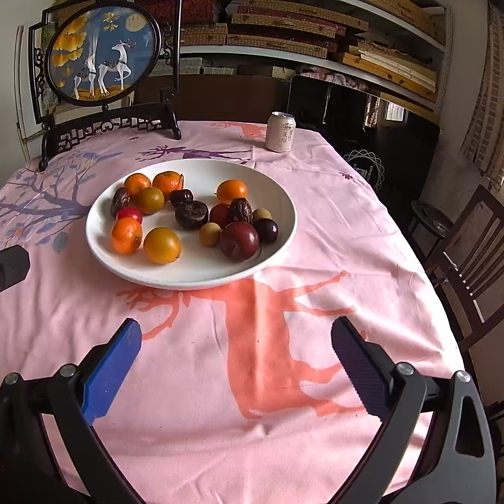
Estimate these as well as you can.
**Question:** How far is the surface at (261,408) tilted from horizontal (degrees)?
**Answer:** 0

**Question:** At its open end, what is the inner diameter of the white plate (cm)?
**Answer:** 24.0

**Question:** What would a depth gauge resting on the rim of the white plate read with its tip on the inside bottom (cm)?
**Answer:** 3.1

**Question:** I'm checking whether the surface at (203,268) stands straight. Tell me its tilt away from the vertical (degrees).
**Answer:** 87

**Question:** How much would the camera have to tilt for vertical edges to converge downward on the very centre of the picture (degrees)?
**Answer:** 45

